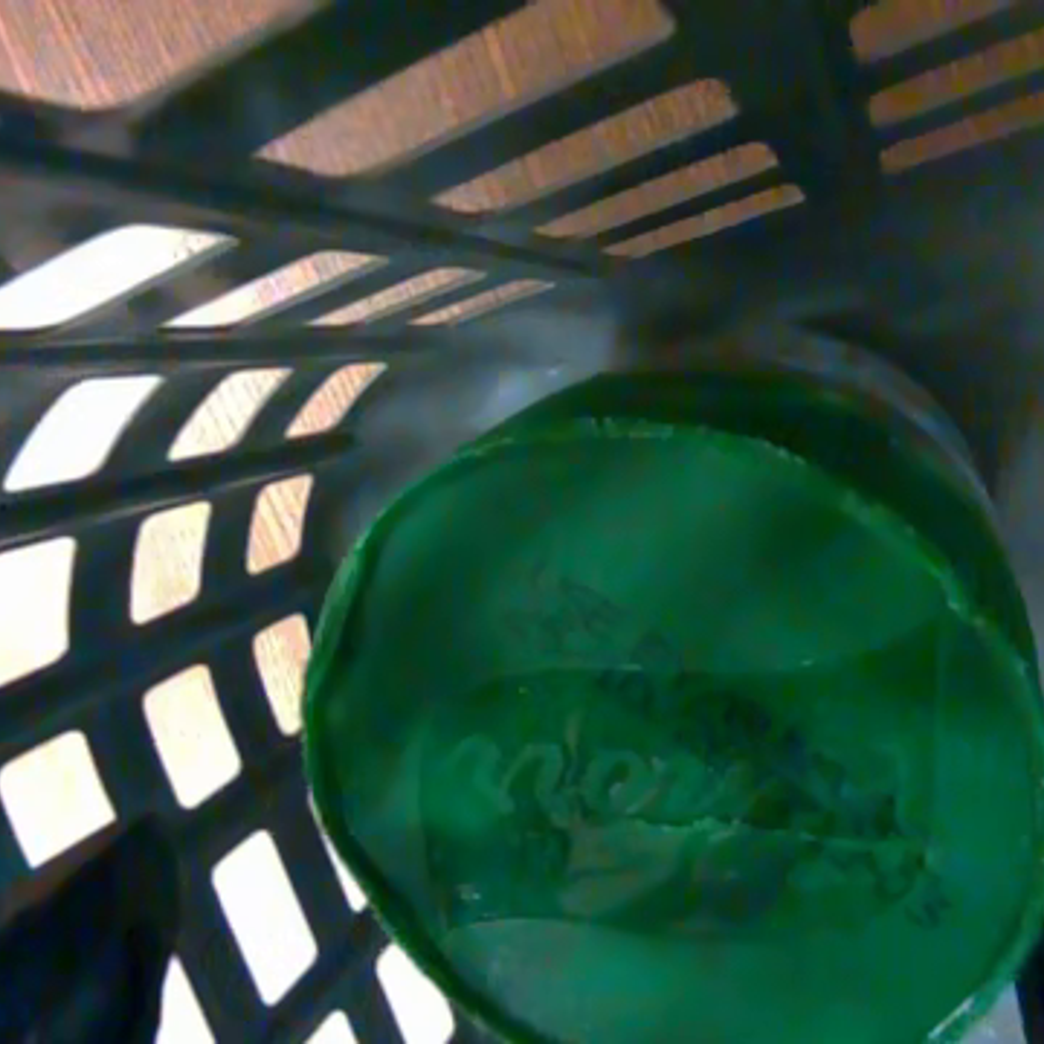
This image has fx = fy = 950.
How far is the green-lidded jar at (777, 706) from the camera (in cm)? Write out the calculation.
Physical size ≈ 6.3 cm
Opposite edges: (305, 706), (1039, 706)
Size in pixels = 1039 − 305 = 734 px
Depth = focal length × physical size / size in pixels = 950 × 6.3 / 734 = 8.2 cm
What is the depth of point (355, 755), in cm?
8.8
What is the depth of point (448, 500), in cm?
8.2
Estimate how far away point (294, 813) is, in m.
0.169
